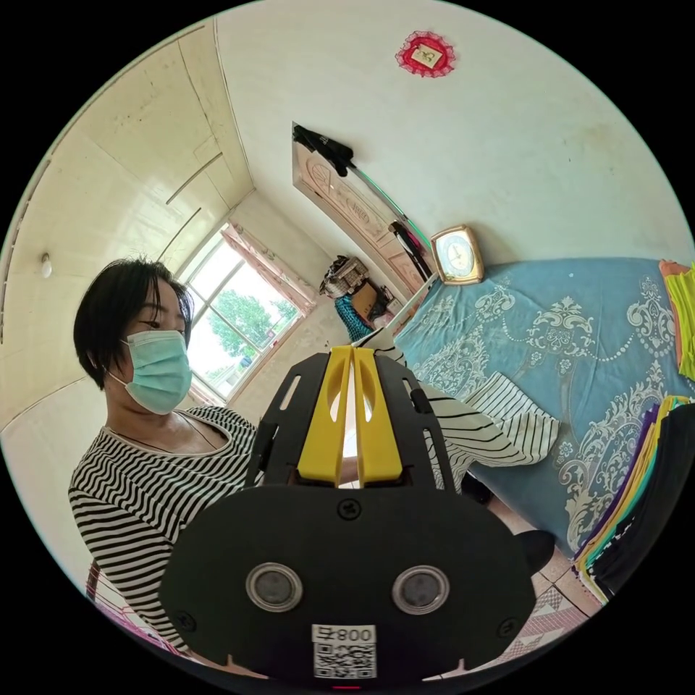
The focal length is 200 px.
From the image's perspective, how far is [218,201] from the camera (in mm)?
2438

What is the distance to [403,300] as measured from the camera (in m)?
2.54

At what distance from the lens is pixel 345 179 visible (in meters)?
1.41

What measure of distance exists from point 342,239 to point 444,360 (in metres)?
2.30

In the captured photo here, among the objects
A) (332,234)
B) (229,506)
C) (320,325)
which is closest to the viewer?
(229,506)

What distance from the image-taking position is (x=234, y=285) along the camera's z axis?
3355 millimetres

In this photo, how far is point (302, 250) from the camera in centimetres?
331.4

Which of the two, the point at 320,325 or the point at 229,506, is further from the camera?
the point at 320,325

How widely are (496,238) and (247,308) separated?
3.79m

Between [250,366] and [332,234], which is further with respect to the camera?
[250,366]

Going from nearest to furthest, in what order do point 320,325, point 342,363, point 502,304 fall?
point 342,363 < point 502,304 < point 320,325

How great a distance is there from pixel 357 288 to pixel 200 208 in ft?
9.49

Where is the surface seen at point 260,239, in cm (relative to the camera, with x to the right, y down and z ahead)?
(-161.3, -206.5, 311.6)

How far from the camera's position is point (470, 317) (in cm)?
94.7

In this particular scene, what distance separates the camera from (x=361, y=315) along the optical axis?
278.6 cm

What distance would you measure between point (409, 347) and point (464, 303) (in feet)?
1.41

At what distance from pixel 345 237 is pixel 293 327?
5.869 ft

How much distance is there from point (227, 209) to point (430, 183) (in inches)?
146.11

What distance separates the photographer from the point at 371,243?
2.18 meters

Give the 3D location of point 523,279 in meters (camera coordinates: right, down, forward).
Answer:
(0.889, -0.386, 0.776)

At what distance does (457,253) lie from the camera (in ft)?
3.77

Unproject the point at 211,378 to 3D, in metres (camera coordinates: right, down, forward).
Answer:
(-2.794, 0.478, 3.525)

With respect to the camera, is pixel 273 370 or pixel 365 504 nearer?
pixel 365 504
